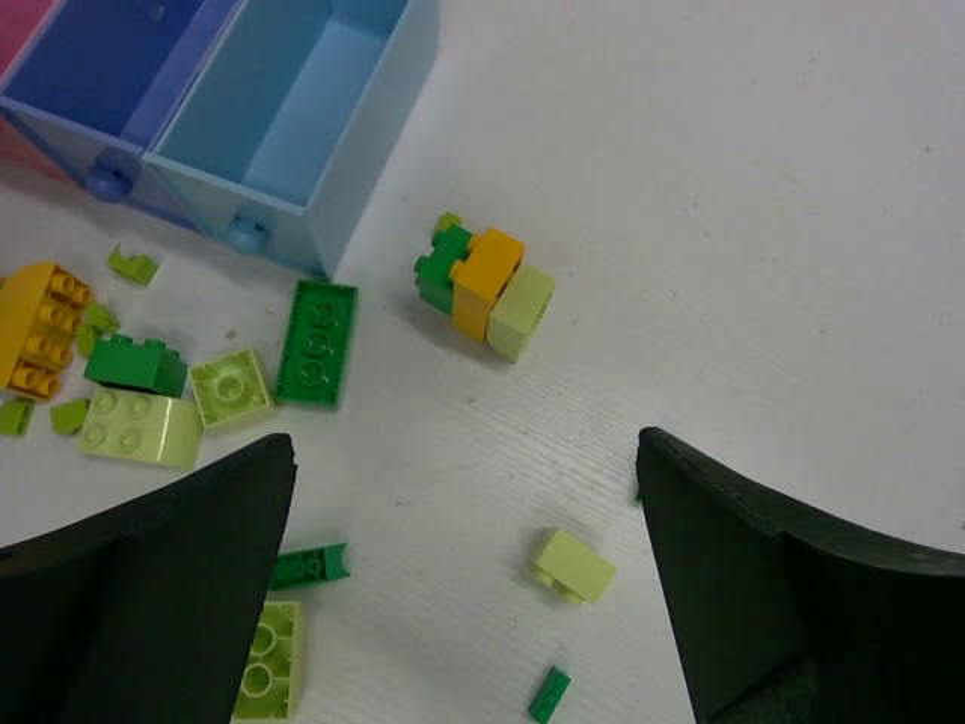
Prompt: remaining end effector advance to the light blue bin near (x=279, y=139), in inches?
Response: Roughly 9.3in ahead of the tips.

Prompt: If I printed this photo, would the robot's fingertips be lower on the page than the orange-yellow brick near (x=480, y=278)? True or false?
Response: True.

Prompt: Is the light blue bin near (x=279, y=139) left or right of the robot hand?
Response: Left, I think.

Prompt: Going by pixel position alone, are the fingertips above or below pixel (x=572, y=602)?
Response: The fingertips appear above pixel (x=572, y=602) in the frame.

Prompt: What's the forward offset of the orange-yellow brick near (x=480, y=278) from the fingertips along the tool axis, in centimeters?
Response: About 11.6cm along the axis.

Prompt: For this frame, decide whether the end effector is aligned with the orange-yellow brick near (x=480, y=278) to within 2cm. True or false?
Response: false

